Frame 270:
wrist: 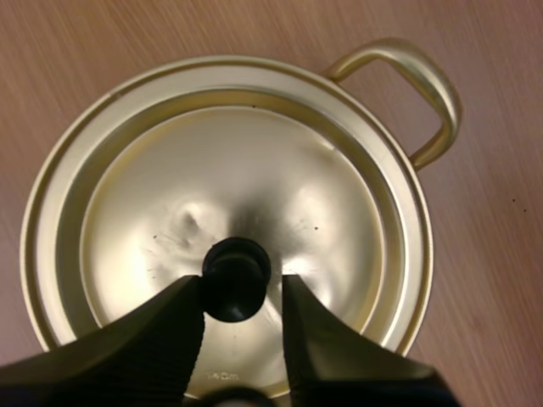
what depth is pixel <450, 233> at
Around 213 millimeters.
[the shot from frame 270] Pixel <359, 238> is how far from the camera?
Around 140 millimeters.
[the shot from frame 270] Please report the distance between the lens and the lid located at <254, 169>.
Around 137 millimeters.
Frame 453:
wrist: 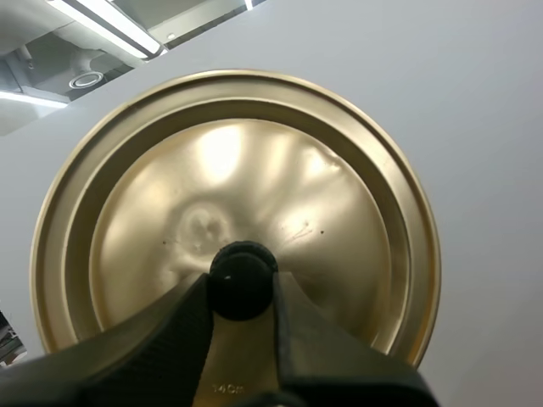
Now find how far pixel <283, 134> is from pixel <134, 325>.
Around 104 millimeters.
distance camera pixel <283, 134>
Around 155 millimeters.
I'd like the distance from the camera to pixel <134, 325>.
Around 80 millimeters.
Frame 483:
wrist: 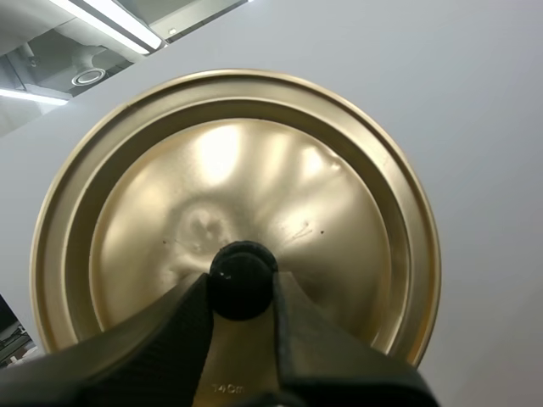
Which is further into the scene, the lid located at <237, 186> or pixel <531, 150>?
Pixel <531, 150>.
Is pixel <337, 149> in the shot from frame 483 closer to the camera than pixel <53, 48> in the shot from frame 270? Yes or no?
Yes.
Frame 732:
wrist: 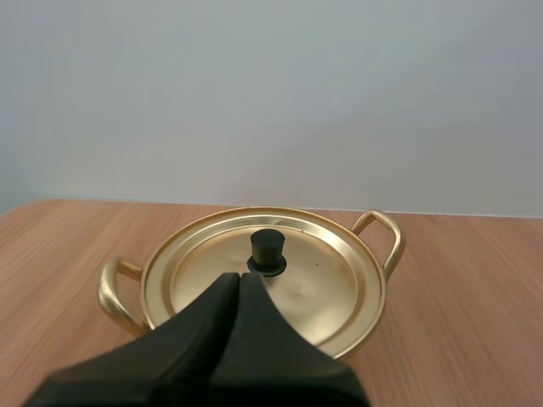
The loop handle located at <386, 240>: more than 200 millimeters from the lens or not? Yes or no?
Yes.
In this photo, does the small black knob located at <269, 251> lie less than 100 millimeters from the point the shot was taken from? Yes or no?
No.
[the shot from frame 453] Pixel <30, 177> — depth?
Around 451 millimeters.
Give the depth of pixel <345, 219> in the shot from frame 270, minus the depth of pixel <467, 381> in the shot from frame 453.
-349 millimeters.
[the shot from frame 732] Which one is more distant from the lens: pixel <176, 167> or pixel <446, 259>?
Pixel <176, 167>.
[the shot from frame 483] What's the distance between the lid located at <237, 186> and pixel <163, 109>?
Around 48 millimeters.
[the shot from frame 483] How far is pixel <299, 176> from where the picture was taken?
Around 151 millimeters.
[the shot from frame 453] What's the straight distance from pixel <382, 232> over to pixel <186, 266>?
Around 90 millimeters.
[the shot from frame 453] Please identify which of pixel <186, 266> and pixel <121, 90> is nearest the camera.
Pixel <186, 266>.
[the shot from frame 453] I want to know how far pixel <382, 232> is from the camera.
Around 153 millimeters.
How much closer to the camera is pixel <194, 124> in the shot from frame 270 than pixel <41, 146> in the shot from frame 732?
272 millimeters.
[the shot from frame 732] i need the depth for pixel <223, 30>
Around 339 millimeters.
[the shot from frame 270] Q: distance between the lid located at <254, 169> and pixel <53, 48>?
Around 152 millimeters.
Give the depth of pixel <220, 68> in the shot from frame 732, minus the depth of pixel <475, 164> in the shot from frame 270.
149 millimeters.
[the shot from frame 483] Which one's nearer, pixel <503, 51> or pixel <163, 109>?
Pixel <163, 109>.
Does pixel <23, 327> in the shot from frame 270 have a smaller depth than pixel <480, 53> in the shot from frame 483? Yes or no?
Yes.
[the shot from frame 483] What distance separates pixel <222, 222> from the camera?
Around 146 millimeters.
